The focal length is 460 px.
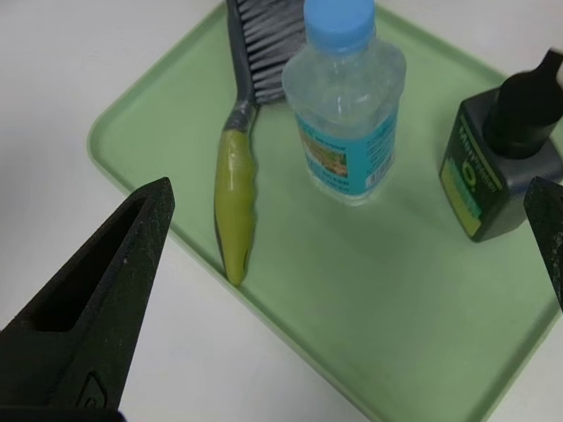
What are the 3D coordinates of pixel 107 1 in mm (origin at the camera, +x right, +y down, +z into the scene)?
(-177, -215, 478)

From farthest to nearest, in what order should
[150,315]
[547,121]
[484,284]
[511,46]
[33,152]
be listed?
[33,152]
[511,46]
[150,315]
[484,284]
[547,121]

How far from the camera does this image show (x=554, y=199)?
0.102m

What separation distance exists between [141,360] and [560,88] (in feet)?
1.038

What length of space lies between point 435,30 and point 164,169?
26.7cm

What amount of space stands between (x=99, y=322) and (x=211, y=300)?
0.894ft

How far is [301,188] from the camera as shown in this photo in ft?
1.198

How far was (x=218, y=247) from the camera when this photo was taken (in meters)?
0.359

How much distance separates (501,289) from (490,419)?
0.281 ft

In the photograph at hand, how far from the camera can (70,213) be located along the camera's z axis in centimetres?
39.5

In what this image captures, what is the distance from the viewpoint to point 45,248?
0.387 metres

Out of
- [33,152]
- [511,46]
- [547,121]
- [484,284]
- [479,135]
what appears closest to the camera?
[547,121]

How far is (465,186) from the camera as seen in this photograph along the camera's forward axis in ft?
0.956

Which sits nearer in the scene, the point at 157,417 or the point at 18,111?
the point at 157,417

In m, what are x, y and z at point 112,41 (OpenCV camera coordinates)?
(-0.164, -0.165, 0.457)

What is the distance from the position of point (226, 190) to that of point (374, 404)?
182 mm

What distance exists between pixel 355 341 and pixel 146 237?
24.4 cm

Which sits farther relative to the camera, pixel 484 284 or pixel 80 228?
pixel 80 228

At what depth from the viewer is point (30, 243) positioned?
391 mm

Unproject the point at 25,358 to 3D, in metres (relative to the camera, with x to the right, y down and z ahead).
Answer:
(-0.038, 0.022, 0.070)

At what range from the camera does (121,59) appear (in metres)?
0.447

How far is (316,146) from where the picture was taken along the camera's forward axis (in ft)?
0.922

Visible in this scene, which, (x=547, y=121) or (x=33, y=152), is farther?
(x=33, y=152)
